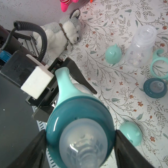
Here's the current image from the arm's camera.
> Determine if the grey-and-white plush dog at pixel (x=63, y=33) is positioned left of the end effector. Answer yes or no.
yes
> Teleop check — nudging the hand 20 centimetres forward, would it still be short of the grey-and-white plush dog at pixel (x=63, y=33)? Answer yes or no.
yes
